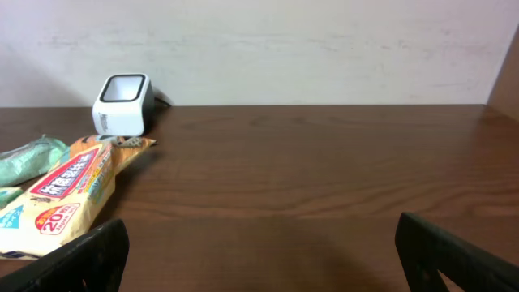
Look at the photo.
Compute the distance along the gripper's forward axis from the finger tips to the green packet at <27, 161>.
25.3 centimeters.
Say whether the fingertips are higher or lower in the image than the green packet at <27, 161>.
Lower.
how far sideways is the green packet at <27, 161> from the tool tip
32.8 centimeters to the left.
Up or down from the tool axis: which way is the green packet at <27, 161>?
Down.
